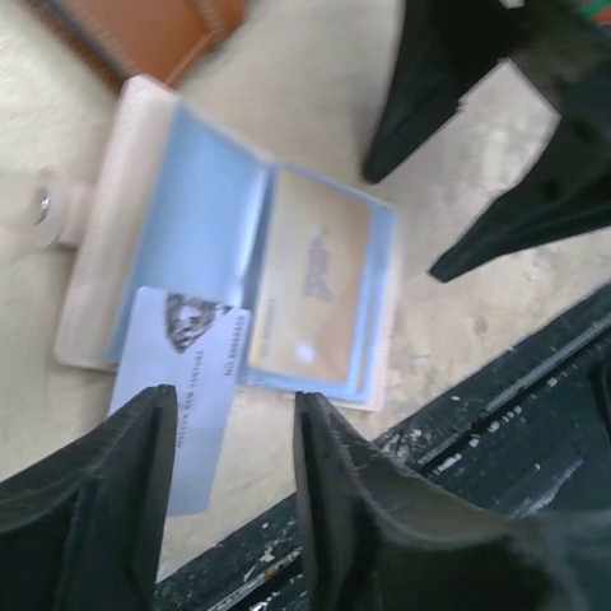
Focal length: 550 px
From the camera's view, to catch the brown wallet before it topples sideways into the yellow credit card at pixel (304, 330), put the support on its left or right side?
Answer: Right
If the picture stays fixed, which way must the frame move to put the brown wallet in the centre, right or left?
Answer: Left
